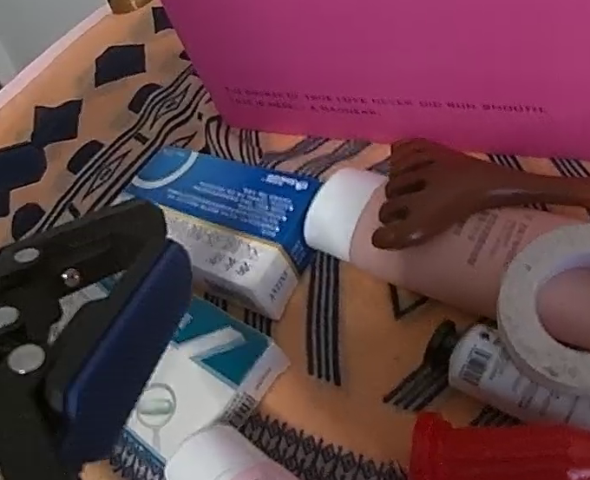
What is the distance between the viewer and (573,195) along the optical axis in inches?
7.29

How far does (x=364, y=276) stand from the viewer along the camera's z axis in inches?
8.79

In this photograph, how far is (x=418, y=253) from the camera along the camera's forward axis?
0.19 metres

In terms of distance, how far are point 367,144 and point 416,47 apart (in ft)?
0.25

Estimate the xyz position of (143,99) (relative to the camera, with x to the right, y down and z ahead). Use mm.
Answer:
(-116, -98, 380)

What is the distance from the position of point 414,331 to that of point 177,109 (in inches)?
9.23

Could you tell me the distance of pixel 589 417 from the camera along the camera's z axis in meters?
0.14

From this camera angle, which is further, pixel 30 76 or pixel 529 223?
pixel 30 76

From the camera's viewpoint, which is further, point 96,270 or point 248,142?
point 248,142

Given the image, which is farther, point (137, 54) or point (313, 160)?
point (137, 54)

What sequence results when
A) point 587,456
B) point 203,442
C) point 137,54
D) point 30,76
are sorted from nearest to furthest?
point 587,456 → point 203,442 → point 137,54 → point 30,76

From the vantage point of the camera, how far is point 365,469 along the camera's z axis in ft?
0.57

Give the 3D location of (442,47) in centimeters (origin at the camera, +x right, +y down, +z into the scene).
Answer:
(5.9, -7.7, 19.9)

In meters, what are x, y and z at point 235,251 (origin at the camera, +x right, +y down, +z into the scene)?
(-0.024, 0.005, 0.221)

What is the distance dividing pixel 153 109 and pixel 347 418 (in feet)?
0.86

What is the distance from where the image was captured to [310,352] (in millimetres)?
210

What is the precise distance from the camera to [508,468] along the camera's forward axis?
0.13 m

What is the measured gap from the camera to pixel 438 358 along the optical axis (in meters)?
0.19

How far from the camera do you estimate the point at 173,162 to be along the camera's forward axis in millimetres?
273

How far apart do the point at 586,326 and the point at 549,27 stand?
109 mm

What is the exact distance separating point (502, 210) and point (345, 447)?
0.10 meters

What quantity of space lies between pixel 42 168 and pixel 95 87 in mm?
223

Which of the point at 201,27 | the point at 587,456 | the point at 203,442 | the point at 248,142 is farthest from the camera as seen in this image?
the point at 248,142
